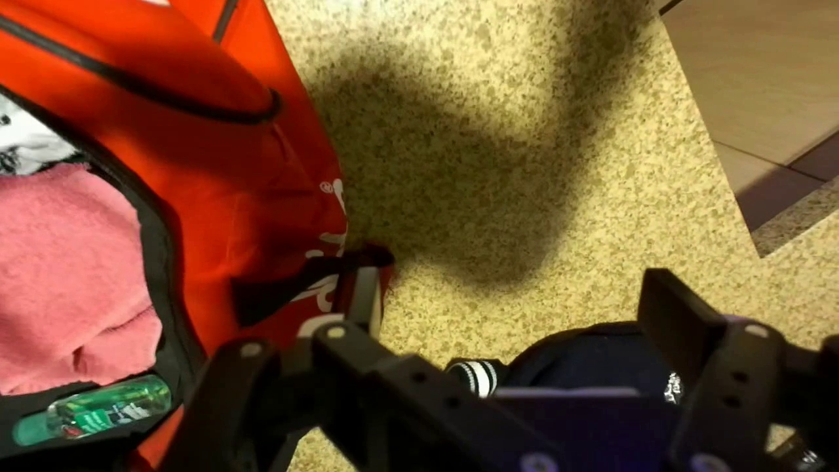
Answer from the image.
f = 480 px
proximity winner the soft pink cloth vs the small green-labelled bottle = the soft pink cloth
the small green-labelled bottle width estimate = 35 mm
